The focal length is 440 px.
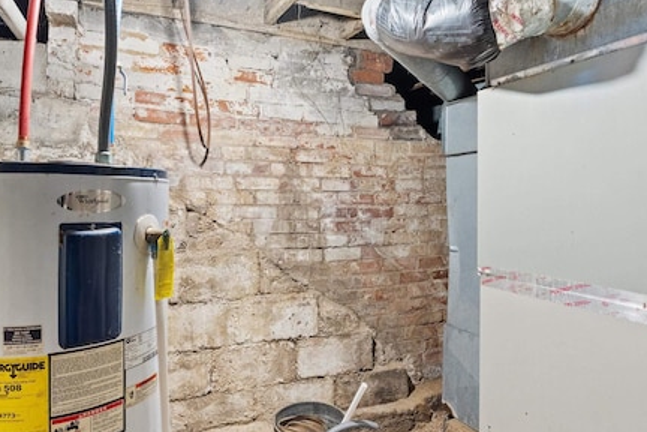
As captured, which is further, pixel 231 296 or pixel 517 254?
pixel 231 296

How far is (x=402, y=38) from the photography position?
158 cm

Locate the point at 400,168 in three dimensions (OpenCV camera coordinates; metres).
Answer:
(0.44, -0.28, 2.62)

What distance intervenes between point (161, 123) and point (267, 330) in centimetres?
117

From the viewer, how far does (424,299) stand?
8.94 feet

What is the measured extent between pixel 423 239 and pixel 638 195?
146 centimetres

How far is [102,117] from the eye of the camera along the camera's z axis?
1081mm

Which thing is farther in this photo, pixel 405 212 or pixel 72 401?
pixel 405 212

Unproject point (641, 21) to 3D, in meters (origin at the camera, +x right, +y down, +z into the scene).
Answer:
(0.85, -0.53, 1.27)

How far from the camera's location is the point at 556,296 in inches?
59.0

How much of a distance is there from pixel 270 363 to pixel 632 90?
1.88 meters

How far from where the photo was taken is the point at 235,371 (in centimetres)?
222

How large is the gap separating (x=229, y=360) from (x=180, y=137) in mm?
1142

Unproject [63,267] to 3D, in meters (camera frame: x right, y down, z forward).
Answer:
(-0.56, 0.11, 0.90)

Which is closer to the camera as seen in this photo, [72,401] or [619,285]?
[72,401]

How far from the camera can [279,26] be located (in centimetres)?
227

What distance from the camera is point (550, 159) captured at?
4.93 ft

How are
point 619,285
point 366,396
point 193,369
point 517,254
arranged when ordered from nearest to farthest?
point 619,285, point 517,254, point 193,369, point 366,396

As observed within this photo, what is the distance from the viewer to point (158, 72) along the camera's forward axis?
2017 millimetres

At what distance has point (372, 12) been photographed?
1653mm

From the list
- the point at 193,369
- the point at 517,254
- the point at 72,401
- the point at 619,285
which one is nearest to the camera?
the point at 72,401

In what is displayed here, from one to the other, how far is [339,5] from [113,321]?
1.74m

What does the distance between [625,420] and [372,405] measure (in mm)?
1414
